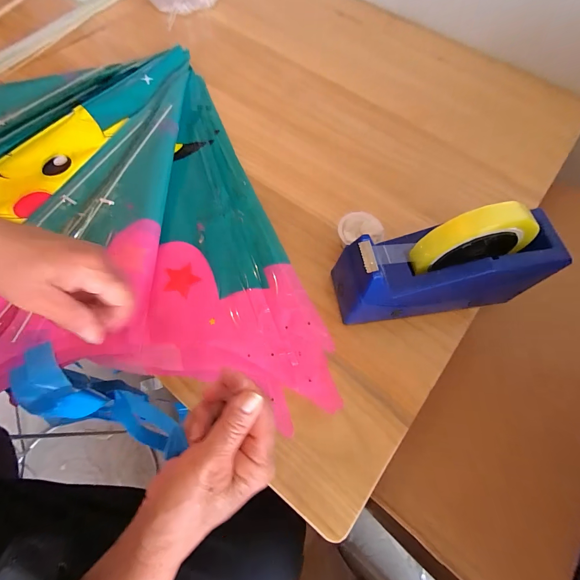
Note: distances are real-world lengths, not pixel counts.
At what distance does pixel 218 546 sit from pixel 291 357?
0.596 feet

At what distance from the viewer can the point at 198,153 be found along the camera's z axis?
0.43 meters

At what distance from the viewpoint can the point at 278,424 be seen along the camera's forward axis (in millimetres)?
292

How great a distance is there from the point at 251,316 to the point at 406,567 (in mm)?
770

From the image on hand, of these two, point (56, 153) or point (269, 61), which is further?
point (269, 61)

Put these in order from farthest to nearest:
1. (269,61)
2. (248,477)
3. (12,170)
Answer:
(269,61)
(12,170)
(248,477)

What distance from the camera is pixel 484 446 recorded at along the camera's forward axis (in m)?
0.37

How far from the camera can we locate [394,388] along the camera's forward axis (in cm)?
31.8

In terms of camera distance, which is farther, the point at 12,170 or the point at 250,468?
the point at 12,170

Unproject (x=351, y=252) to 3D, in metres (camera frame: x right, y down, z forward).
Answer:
(0.060, -0.036, 0.300)

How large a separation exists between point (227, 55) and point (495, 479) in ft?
2.50

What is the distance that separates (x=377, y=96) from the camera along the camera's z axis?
0.52 m

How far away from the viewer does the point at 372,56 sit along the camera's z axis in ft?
1.83

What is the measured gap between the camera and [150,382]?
31.47 inches

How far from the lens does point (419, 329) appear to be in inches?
13.76

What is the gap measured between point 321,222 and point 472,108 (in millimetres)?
351

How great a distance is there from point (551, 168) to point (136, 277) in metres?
0.60

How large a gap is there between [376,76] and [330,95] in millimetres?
95

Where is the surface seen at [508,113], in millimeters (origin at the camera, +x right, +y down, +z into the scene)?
(357, -288, 511)

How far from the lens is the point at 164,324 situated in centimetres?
33.1

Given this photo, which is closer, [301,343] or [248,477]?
[248,477]

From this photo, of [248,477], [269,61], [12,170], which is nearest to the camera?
[248,477]

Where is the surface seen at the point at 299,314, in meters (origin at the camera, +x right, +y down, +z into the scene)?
(0.010, 0.026, 0.322)
